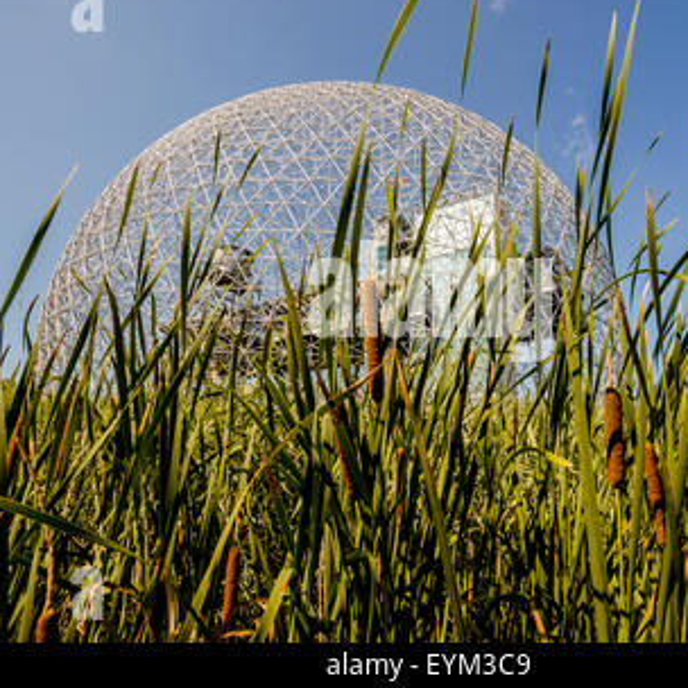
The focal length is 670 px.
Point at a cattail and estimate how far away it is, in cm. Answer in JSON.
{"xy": [372, 338], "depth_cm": 91.0}
